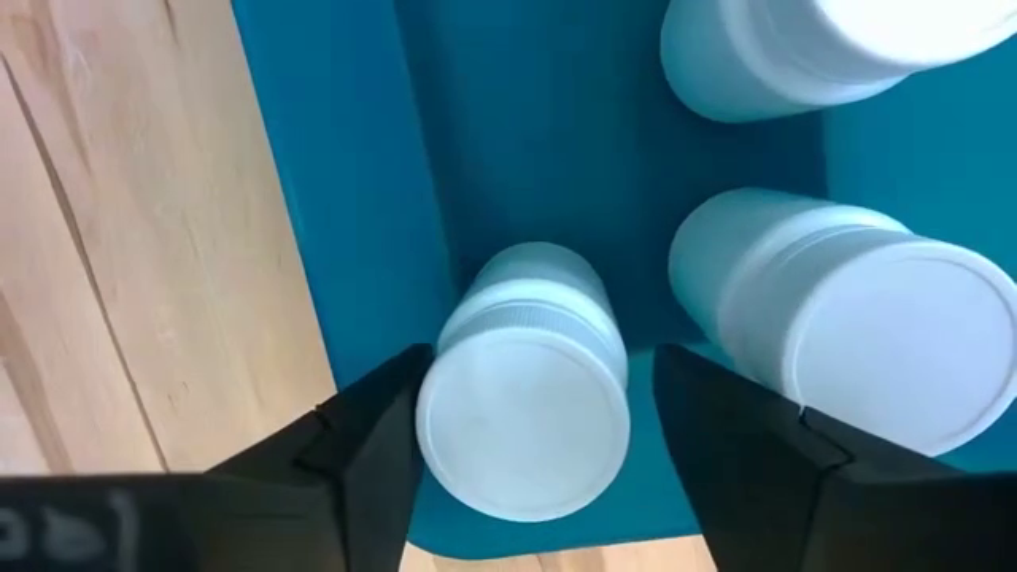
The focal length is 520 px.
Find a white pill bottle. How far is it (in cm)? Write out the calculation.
Location: (525, 417)
Edges: (423, 382), (626, 382)
Apparent size = 626 - 423 = 203 px
Real size ≈ 3.3 cm
Depth = focal length * real size / apparent size = 520 * 3.3 / 203 = 8.5 cm
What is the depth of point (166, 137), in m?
0.15
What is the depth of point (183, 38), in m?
0.15
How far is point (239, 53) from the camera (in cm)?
14.7
